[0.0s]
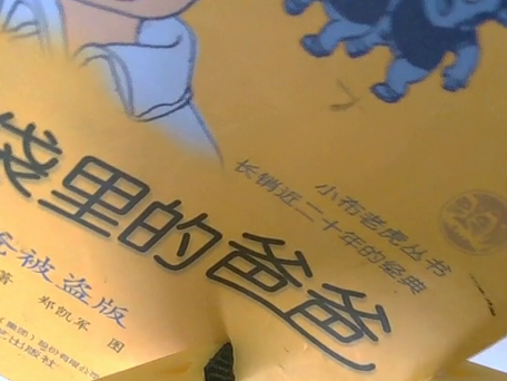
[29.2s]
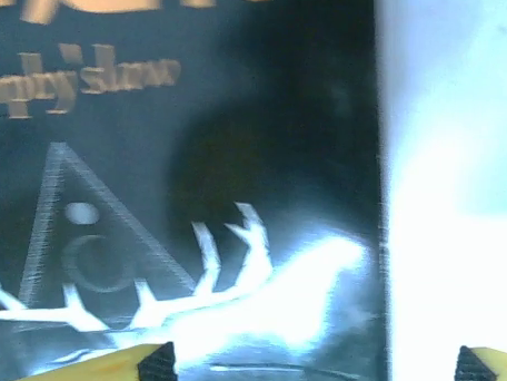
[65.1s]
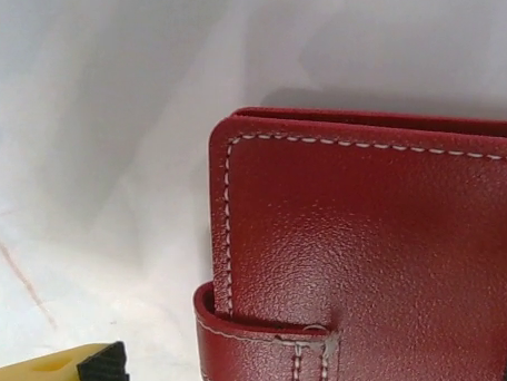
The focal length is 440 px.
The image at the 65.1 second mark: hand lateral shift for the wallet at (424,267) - Right by 0.02 m
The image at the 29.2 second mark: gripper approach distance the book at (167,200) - 0.03 m
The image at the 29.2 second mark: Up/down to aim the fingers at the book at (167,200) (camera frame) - Up
